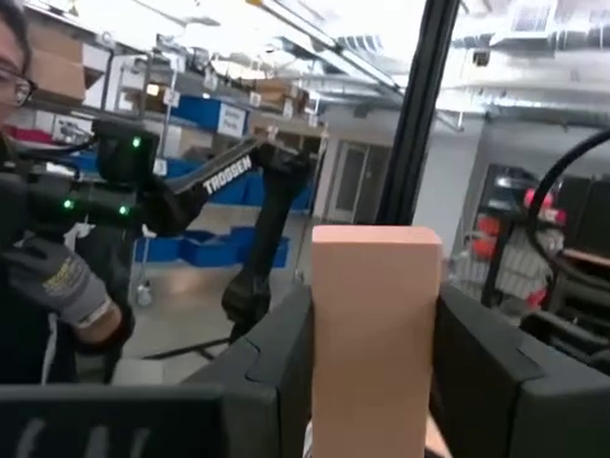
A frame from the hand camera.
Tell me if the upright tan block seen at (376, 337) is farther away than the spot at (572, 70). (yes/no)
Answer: No
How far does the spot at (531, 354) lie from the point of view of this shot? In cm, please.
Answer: 6.5 cm
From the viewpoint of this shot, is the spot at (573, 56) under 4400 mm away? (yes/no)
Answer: Yes
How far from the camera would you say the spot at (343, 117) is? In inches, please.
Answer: 174.3 in
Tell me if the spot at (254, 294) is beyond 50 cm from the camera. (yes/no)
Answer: Yes
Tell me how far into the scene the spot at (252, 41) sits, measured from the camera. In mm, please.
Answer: 3807 mm
